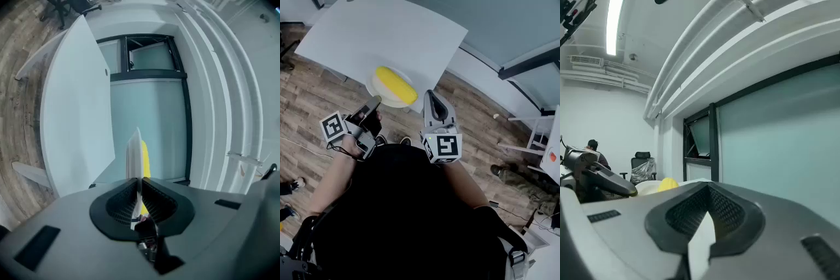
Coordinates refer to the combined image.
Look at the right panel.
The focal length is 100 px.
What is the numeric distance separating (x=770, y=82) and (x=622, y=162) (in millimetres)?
3082

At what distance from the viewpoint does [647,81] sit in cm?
224.0

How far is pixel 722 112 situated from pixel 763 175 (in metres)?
0.936

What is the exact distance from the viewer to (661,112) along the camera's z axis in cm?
232.3

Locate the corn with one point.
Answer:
[668,182]

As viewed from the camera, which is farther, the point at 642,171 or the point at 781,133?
the point at 642,171

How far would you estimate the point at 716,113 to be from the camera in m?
1.368

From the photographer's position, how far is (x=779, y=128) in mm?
735

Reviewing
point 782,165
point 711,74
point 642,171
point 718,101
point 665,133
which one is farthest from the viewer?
point 665,133

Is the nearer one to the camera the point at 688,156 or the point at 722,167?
the point at 722,167

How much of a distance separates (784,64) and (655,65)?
2447 millimetres

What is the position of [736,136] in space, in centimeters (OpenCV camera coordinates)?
(42.9, -3.3, 112.2)

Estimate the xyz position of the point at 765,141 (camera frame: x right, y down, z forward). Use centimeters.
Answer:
(62.5, 2.2, 84.2)

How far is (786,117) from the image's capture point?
2.205 ft

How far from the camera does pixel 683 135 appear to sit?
2.058 metres

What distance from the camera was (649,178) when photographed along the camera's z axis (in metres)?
1.736

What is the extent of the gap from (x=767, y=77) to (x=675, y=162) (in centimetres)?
192.6

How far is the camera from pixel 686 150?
2.001 metres
